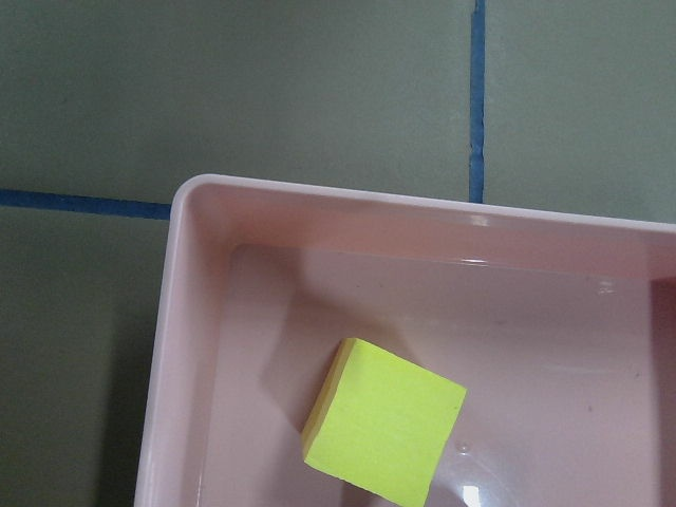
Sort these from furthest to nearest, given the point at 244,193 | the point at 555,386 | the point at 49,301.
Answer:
the point at 555,386
the point at 49,301
the point at 244,193

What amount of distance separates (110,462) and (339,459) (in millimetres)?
141

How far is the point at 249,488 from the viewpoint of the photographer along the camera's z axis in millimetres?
283

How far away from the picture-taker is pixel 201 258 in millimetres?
246

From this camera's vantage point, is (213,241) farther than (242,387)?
No

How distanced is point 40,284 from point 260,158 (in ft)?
0.495

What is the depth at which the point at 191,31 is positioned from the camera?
323 millimetres

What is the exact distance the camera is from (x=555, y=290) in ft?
1.048

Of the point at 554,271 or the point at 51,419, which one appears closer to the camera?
the point at 51,419

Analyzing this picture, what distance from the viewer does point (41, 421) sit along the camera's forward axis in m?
0.279

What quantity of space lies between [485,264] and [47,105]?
0.294 metres

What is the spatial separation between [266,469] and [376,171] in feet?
0.639

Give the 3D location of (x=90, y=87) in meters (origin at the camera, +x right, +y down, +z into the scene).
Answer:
(-0.157, -0.107, 0.311)

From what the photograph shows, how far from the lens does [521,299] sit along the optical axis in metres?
0.316

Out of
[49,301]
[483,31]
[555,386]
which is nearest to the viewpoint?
[49,301]

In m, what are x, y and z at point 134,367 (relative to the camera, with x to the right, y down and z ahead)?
(-0.120, 0.065, 0.288)

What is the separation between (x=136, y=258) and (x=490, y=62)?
26.9 centimetres

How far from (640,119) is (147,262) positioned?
34.8cm

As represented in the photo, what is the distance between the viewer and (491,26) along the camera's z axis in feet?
1.135

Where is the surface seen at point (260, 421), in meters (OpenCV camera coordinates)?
(-0.046, 0.097, 0.289)

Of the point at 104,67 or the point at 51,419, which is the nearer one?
the point at 51,419

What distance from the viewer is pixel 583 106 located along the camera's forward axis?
0.344 m

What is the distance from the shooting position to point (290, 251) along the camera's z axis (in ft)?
1.005
